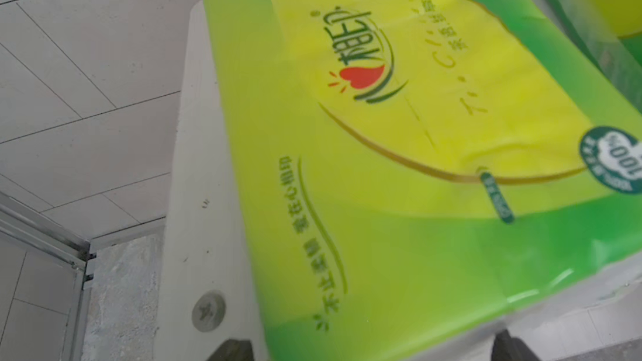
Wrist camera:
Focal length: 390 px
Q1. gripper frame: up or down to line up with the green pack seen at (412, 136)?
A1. Up

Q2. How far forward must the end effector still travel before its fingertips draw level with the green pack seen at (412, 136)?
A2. 2.1 cm

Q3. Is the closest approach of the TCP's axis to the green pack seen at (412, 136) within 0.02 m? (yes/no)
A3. No

